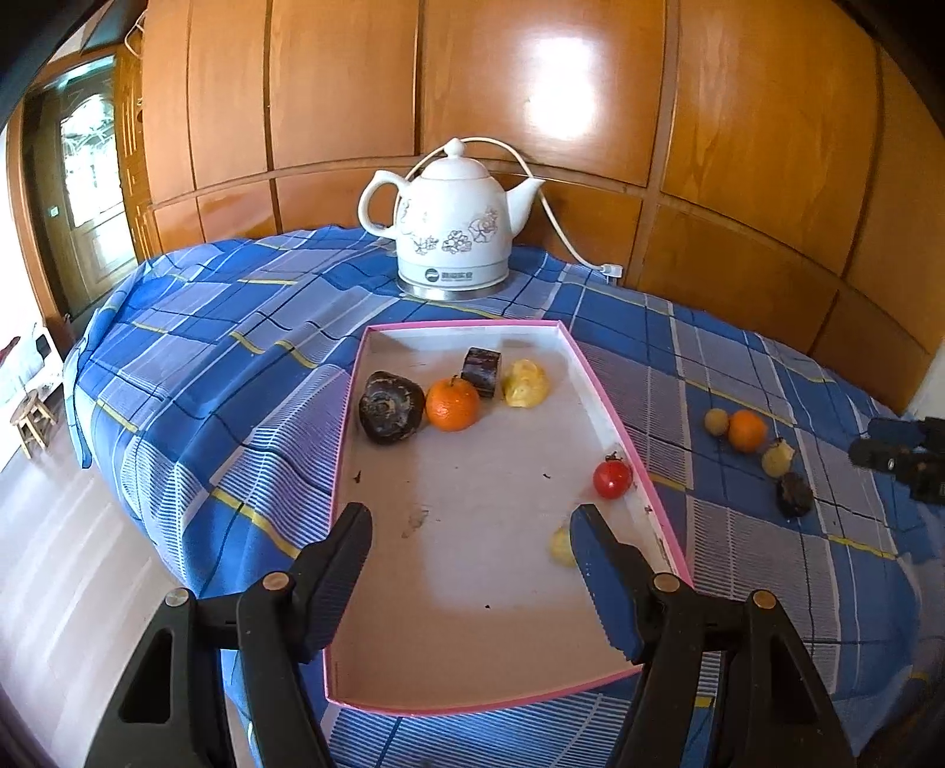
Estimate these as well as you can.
> Does the white kettle fail to be farther from the camera than the dark lumpy fruit seen at <391, 403>?
A: yes
B: no
B
> Cropping in from just one edge, from which edge, top or bottom, would the red fruit seen at <612, 475> survive longer than the white kettle?
A: top
B: bottom
A
> An arm moving in from the image's right side grabs the first object it reaches horizontally. Which is it, the red fruit seen at <612, 475> or the dark lumpy fruit seen at <391, 403>?
A: the red fruit
B: the dark lumpy fruit
A
> If someone said the white kettle is to the right of the red fruit seen at <612, 475> in this photo, would they be wrong?
A: no
B: yes
B
